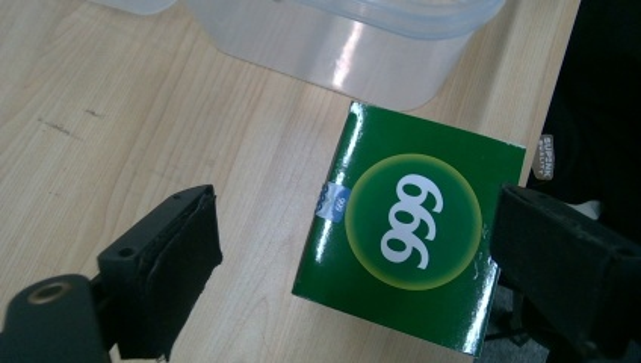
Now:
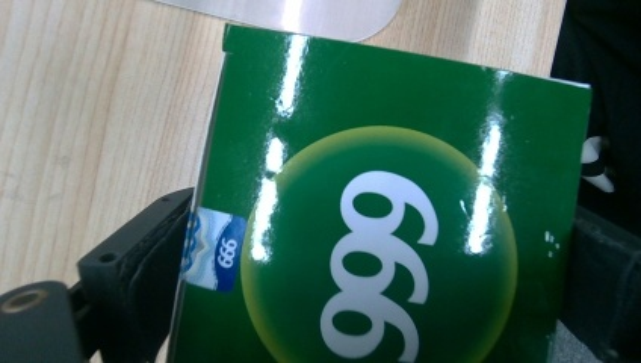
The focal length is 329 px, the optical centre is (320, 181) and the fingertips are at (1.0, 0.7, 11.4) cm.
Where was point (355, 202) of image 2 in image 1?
[403, 188]
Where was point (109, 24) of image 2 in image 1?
[252, 84]
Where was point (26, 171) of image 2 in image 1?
[187, 167]
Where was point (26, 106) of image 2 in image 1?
[194, 127]
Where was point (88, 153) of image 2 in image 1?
[226, 160]
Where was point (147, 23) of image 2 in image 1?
[275, 85]
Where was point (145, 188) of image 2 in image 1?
[259, 186]
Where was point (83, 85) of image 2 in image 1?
[231, 118]
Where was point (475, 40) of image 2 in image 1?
[487, 116]
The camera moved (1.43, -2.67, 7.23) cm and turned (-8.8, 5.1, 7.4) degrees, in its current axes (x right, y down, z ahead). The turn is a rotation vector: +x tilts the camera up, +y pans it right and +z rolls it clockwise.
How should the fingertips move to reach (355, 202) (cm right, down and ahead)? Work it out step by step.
Match in image 1: (403, 188)
Lens distortion: small
With the camera's turn undone = (403, 188) rotated by (8.8, -5.1, -7.4) degrees = (370, 129)
Disparity in y = 129 - 202 = -73 px
Pixels from centre = 129 - 181 = -52 px
Depth = (focal length * move down - pixels from centre * move ahead) / disparity = (329 * (-2.67) - (-52) * 7.23) / (-73) = (-878.43 - (-375.96)) / (-73) = -502.47 / (-73) = 6.9 cm
Right of the camera = (x - centre x) * depth / focal length = (355 - 320) * 6.9 / 329 = 0.7 cm
Down from the camera = (y - centre y) * depth / focal length = (202 - 181) * 6.9 / 329 = 0.4 cm
From the fingertips = (right, down, depth) - fingertips = (0.7, 0.4, 6.9) - (1.0, 0.7, 11.4) = (-0.3, -0.3, -4.5) cm
Between the fingers? maybe
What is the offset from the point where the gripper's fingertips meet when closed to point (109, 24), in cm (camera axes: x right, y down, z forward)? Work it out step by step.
Match in image 1: (252, 84)
Lens distortion: small
With the camera's turn undone = (252, 84) rotated by (8.8, -5.1, -7.4) degrees = (199, 35)
Disparity in x = 199 - 109 = 90 px
Pixels from centre = 199 - 320 = -121 px
Depth = (focal length * move right - pixels from centre * move ahead) / disparity = (329 * 1.43 - (-121) * 7.23) / 90 = (470.47 - (-874.83)) / 90 = 1345.3 / 90 = 14.9 cm
Right of the camera: about -9.7 cm
Down from the camera: about -7.2 cm
From the fingertips = (right, down, depth) - fingertips = (-9.7, -7.2, 14.9) - (1.0, 0.7, 11.4) = (-10.7, -7.9, 3.5) cm
Between the fingers? no
